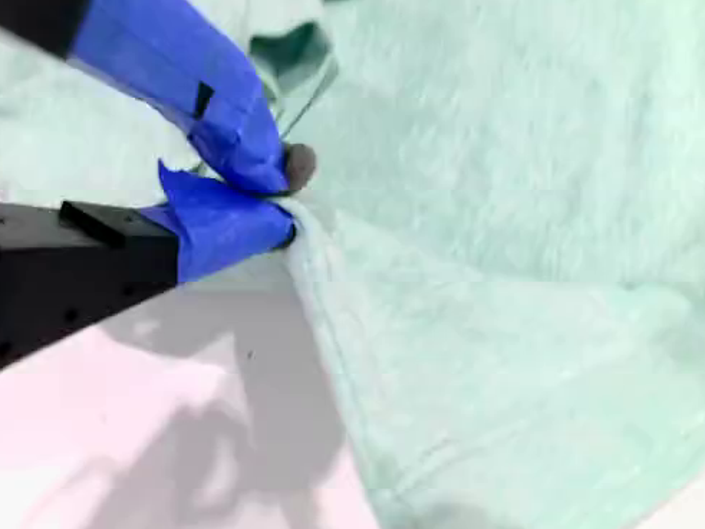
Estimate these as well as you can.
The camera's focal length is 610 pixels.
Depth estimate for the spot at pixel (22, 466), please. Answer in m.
About 0.22 meters from the camera.
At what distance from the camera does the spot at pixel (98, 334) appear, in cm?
The spot at pixel (98, 334) sits about 22 centimeters away.
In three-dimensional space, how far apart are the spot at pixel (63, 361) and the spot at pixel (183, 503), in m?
0.07 meters or so.
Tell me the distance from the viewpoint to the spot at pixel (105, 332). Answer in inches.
Roughly 9 inches from the viewpoint.
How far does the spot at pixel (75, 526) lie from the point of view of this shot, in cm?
Approximately 21 centimeters.
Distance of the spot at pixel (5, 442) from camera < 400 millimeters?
Yes.
